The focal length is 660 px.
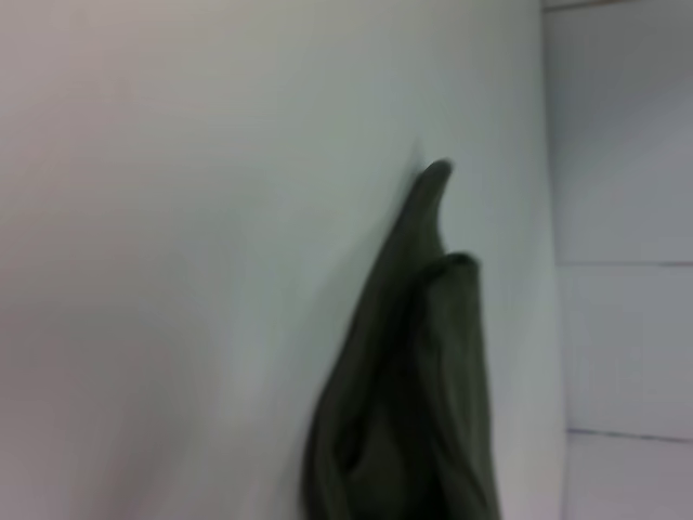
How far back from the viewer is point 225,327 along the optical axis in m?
0.17

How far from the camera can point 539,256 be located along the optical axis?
84.9 centimetres

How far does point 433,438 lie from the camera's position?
0.26 meters

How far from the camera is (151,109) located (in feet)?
0.46

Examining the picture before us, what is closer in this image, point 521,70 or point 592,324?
point 521,70

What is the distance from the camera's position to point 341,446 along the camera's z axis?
0.23 metres

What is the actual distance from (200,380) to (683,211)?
92.9 cm

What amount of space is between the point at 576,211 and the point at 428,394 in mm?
793

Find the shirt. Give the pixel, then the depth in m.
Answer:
(417, 379), 0.262 m

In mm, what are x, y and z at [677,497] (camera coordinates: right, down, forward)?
(539, 373, 1061)

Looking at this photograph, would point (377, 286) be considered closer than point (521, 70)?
Yes

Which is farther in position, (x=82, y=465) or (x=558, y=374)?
(x=558, y=374)

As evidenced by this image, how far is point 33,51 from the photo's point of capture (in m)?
0.11

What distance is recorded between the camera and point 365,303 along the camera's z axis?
0.847 feet

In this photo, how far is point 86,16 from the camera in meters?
0.12

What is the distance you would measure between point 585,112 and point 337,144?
0.76m

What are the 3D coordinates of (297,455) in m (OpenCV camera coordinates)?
(-0.013, 0.059, 0.203)

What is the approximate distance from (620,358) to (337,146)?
39.13 inches
